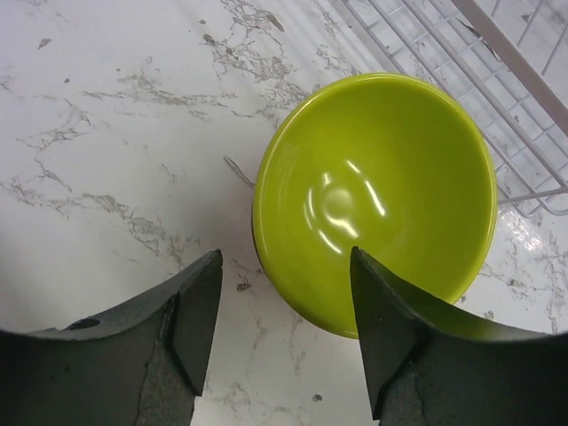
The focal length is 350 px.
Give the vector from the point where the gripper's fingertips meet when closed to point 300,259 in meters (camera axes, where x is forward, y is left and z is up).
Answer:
(0.015, -0.007, -0.003)

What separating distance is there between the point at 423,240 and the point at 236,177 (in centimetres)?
14.8

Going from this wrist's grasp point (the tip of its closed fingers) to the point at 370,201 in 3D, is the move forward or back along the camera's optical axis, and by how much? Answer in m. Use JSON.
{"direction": "forward", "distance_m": 0.037}

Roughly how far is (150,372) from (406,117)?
0.143 m

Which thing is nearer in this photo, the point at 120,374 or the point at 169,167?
the point at 120,374

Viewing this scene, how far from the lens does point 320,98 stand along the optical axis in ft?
0.439

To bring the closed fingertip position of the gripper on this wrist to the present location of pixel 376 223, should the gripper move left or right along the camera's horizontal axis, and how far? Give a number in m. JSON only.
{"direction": "right", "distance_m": 0.049}

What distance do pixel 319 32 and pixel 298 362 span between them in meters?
0.268

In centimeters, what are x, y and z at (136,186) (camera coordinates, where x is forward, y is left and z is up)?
(26.1, 11.5, 2.1)

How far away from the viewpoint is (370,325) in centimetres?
11.0

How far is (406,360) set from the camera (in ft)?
0.251

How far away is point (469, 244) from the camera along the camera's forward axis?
0.162 m

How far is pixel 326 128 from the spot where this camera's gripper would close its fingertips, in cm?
6.0

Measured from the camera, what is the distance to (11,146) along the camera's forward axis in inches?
10.18

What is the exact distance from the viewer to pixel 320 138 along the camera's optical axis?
159 mm

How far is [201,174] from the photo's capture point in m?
0.267

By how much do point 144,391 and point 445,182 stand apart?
153mm

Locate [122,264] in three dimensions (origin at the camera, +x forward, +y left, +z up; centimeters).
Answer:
(25.1, 12.0, -3.7)

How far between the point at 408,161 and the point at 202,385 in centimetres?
13.7

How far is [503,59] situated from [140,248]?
0.839 feet

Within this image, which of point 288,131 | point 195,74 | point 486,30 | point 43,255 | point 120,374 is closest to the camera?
point 120,374

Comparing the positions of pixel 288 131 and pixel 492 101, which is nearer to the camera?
pixel 288 131

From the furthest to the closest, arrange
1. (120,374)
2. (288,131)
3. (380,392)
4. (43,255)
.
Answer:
(43,255) → (288,131) → (380,392) → (120,374)

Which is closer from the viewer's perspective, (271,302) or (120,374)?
(120,374)

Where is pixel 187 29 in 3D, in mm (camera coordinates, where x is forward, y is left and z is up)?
(287, 84, 154)

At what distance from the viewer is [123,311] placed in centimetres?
8.4

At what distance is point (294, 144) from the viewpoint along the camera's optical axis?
0.471ft
